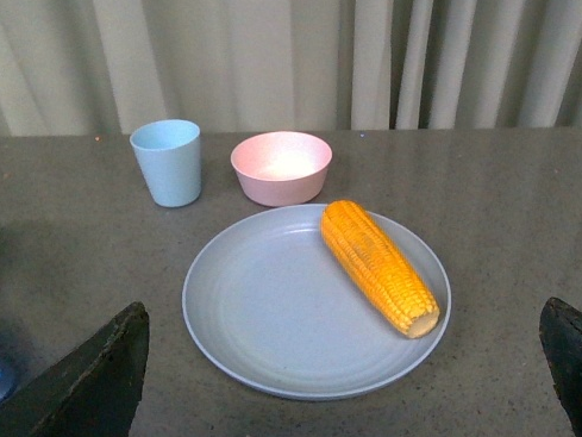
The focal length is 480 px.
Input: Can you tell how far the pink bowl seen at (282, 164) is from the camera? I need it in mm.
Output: The pink bowl seen at (282, 164) sits about 610 millimetres away.
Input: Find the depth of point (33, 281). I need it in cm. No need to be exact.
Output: 46 centimetres.
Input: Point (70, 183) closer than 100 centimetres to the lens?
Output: Yes.
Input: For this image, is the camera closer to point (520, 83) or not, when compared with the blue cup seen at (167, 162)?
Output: No.
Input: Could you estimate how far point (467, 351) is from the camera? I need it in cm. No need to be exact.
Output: I'd estimate 37 centimetres.
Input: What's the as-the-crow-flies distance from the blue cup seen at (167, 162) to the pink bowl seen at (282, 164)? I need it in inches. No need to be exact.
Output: Straight line: 6 inches.
